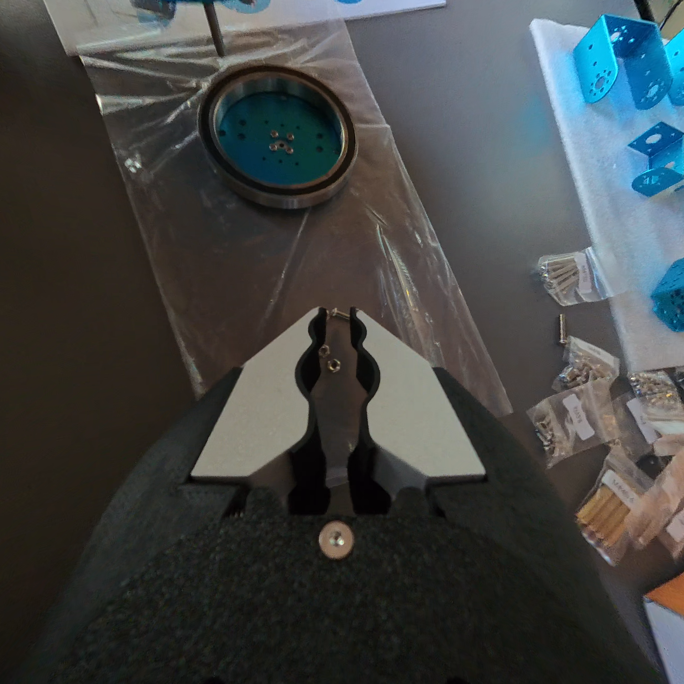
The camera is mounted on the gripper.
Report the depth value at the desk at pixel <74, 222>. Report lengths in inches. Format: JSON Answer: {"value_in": 6.1}
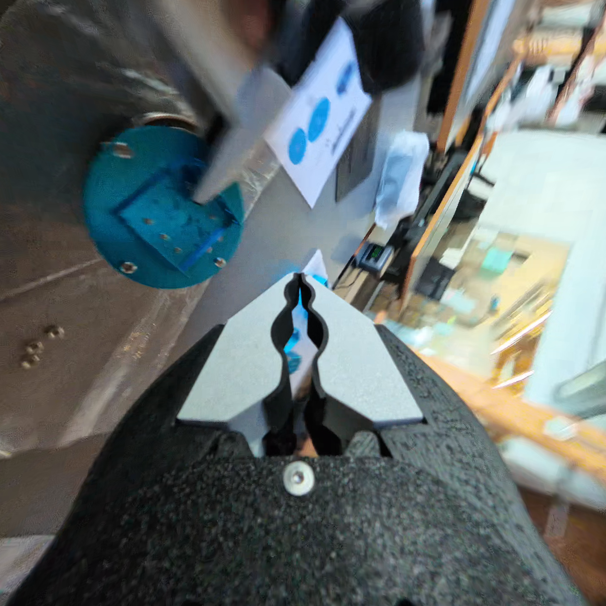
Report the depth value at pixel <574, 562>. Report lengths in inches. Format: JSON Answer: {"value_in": 102.0}
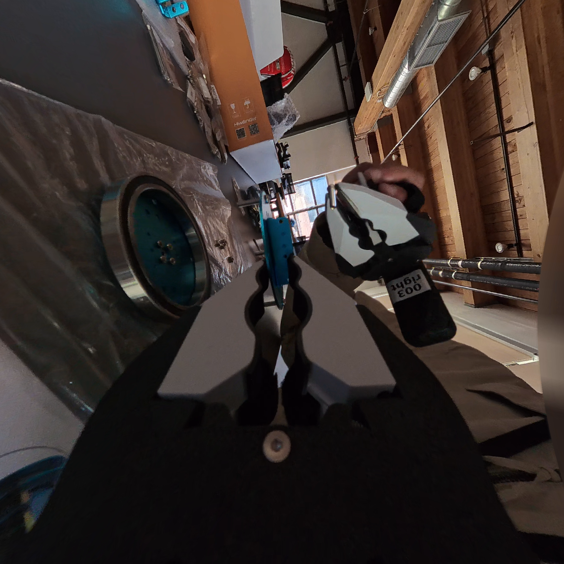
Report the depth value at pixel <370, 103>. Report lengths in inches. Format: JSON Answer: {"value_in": 182.0}
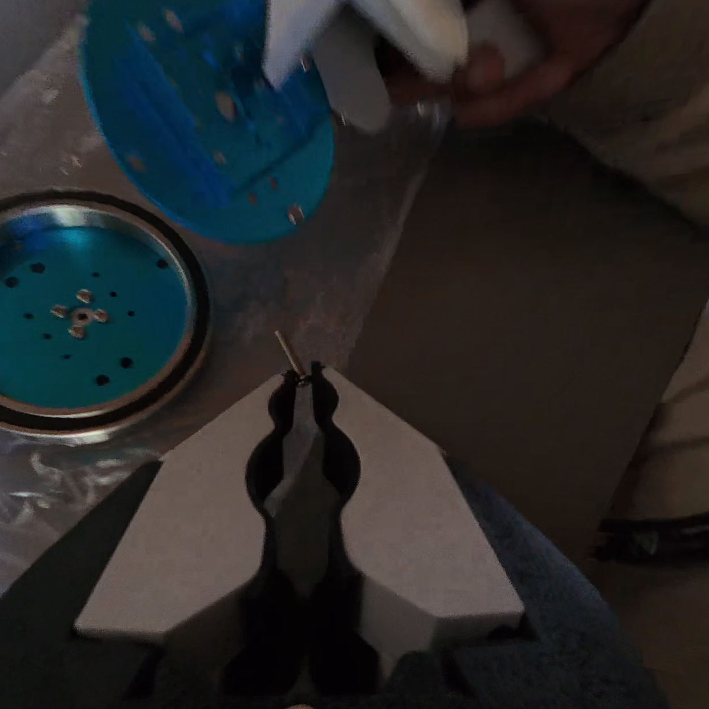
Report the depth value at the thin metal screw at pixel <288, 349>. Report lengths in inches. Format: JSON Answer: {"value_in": 7.1}
